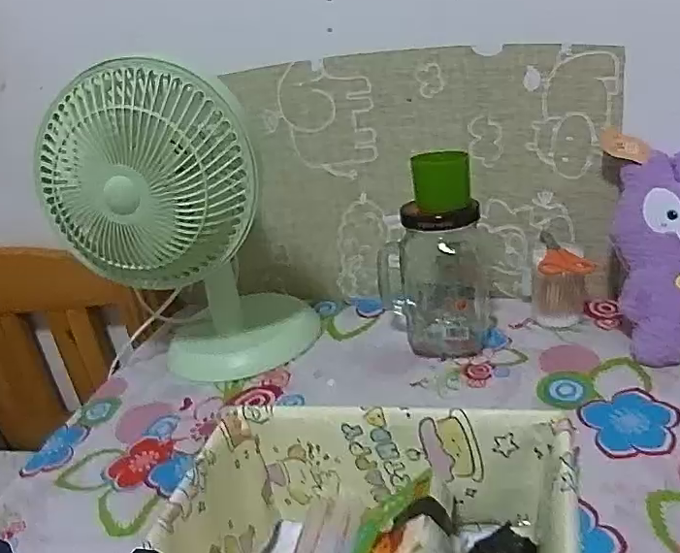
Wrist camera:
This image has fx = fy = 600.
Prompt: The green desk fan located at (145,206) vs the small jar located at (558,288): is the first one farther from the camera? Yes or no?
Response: no

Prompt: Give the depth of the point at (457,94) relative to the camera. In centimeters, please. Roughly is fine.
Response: 60

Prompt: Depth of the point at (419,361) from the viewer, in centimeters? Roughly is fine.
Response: 56

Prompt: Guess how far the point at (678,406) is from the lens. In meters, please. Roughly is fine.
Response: 0.42

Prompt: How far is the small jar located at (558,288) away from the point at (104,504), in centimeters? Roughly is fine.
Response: 46

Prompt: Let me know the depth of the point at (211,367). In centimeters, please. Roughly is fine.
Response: 59

